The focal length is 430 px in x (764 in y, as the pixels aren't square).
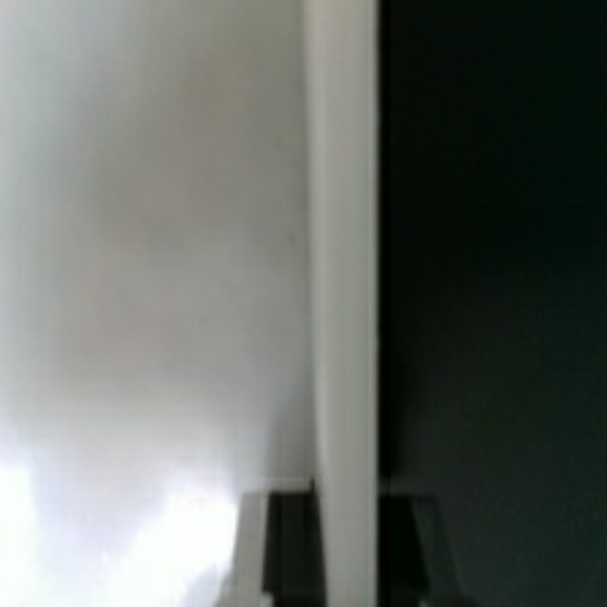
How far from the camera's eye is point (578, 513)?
0.09 meters

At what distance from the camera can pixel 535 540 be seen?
8.6 cm

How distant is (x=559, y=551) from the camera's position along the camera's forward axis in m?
0.09
